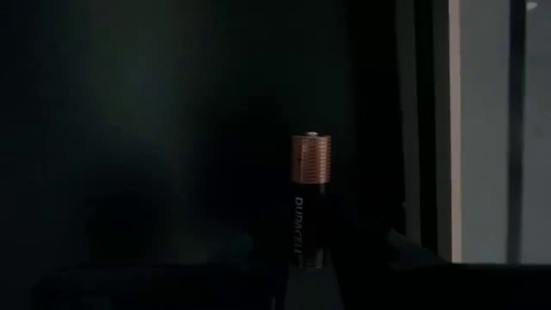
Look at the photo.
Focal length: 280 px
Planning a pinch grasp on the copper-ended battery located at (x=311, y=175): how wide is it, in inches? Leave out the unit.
0.5
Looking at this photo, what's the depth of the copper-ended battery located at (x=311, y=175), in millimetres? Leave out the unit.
97
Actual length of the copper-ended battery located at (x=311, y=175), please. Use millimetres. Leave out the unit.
49
